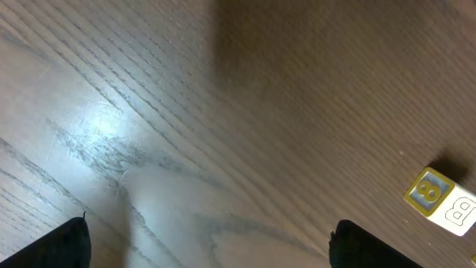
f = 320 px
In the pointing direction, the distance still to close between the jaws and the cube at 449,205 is 9 centimetres.
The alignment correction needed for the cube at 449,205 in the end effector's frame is 16 centimetres to the right and 7 centimetres down.
